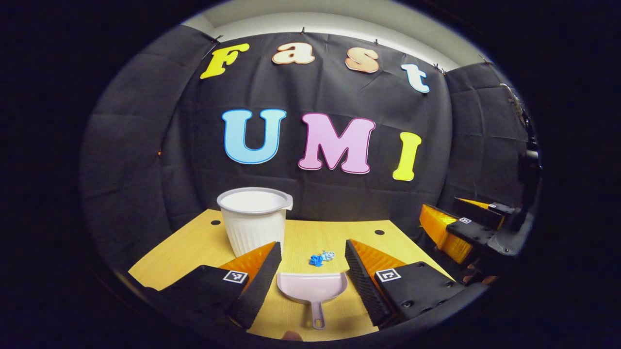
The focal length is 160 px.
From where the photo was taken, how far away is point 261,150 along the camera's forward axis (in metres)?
0.572

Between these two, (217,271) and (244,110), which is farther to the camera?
(244,110)

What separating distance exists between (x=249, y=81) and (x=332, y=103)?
368 mm

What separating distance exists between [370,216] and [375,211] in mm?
37

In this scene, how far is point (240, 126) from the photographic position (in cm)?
54.3

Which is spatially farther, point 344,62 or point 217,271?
point 344,62

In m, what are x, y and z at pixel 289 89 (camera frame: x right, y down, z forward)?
(-0.081, -0.398, 0.517)

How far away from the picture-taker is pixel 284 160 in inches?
23.32

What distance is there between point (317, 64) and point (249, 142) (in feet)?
1.558

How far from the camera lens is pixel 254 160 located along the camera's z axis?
58.0 centimetres

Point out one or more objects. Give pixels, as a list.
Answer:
- wooden desk (194, 247)
- pale pink dustpan (312, 288)
- white garbage bin (254, 220)

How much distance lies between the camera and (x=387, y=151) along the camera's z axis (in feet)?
1.968

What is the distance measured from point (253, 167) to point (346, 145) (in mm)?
381

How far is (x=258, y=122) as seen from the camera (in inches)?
21.48

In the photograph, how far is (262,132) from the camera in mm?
557

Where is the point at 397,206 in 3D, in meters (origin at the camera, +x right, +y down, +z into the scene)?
(0.423, 0.158, 0.657)

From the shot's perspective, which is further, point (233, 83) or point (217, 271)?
point (233, 83)

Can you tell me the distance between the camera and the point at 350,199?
2.122 feet
